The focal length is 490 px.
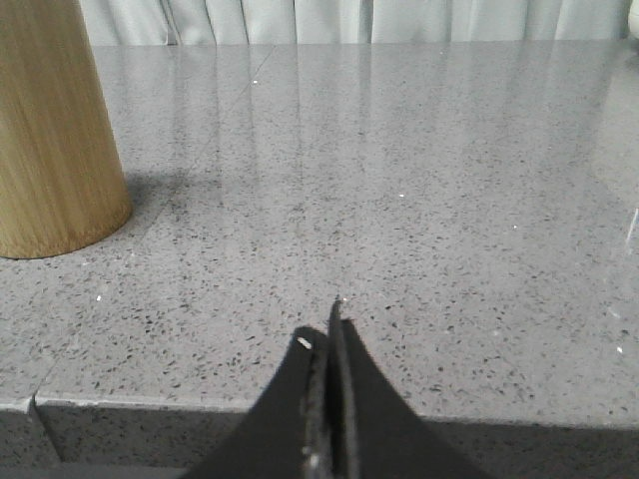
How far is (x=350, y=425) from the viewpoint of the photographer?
0.07 meters

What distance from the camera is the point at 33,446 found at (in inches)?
7.45

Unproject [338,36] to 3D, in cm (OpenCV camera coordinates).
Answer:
(3.3, -27.7, 71.3)

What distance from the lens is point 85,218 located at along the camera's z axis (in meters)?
0.26

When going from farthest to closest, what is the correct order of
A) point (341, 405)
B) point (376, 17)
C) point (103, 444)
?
point (376, 17) > point (103, 444) > point (341, 405)

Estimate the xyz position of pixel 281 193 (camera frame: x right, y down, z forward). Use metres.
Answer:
(-0.023, -0.023, 0.320)

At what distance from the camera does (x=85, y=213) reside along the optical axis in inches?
10.30

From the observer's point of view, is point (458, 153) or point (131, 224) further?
point (458, 153)

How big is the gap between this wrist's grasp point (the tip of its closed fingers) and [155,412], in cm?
9.5

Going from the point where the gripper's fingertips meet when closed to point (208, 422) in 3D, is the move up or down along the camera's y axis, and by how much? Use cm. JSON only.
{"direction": "down", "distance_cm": 3.9}

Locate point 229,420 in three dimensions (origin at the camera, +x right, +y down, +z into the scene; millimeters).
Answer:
(-32, 70, 179)

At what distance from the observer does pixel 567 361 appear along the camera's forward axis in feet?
0.63

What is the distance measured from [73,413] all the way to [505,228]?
227 millimetres

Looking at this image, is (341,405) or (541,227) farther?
(541,227)

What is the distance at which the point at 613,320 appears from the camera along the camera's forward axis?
210mm

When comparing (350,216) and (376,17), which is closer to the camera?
(350,216)

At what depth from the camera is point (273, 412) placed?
7.8 cm

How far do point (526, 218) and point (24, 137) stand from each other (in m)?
0.26

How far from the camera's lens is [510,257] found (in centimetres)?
25.1

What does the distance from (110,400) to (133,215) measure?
14.2 cm

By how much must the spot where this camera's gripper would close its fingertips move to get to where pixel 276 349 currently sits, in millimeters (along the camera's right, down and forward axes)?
(-19, 18, 85)

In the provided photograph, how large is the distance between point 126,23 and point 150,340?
2.161 ft

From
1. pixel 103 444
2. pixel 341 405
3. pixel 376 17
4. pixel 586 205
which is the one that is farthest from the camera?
pixel 376 17

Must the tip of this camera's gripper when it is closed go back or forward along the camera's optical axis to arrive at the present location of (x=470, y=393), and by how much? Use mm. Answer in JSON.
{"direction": "forward", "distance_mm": 63}

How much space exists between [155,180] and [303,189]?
0.342ft

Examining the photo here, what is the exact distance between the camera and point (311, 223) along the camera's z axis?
28.7 centimetres

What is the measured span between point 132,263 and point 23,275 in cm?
5.3
